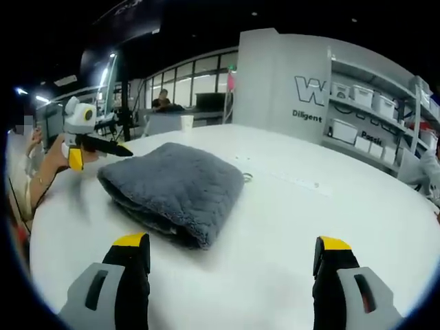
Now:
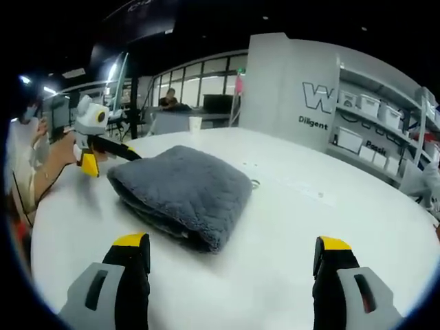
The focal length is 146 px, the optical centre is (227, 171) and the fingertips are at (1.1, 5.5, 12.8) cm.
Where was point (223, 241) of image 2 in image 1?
[212, 236]
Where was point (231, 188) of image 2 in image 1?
[220, 180]
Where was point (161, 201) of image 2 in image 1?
[146, 196]
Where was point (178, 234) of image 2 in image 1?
[167, 230]
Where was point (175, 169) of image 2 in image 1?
[163, 165]
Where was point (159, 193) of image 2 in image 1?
[144, 189]
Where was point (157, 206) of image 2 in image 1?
[143, 202]
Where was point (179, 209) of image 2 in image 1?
[163, 203]
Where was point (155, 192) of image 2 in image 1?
[141, 187]
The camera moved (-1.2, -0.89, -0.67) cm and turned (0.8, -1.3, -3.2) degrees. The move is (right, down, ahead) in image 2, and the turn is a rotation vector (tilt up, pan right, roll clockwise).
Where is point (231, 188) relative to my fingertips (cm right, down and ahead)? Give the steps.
Same point in image 1: (220, 180)
Lens distortion: small
Corrected for the turn = (220, 180) rotated by (-0.8, 1.3, 3.2) degrees = (223, 182)
Shift in x = 223 - 231 = -8 px, too small to triangulate
Estimated depth ≈ 21.4 cm
Right of the camera = (x - centre x) × depth / focal length = (231 - 227) × 21.4 / 146 = 0.6 cm
Down from the camera = (y - centre y) × depth / focal length = (188 - 171) × 21.4 / 146 = 2.5 cm
Offset = (right, down, depth) - fingertips = (0.6, 2.5, 21.4) - (1.1, 5.5, 12.8) = (-0.5, -3.0, 8.6) cm
Between the fingers? no
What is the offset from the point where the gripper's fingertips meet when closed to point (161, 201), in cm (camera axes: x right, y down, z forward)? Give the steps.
Same point in image 1: (146, 196)
Lens distortion: too large to triangulate
Estimated depth ≈ 14.7 cm
Right of the camera ≈ -7.4 cm
Down from the camera ≈ 3.3 cm
Offset = (right, down, depth) - fingertips = (-7.4, 3.3, 14.7) - (1.1, 5.5, 12.8) = (-8.5, -2.2, 1.9) cm
Between the fingers? no
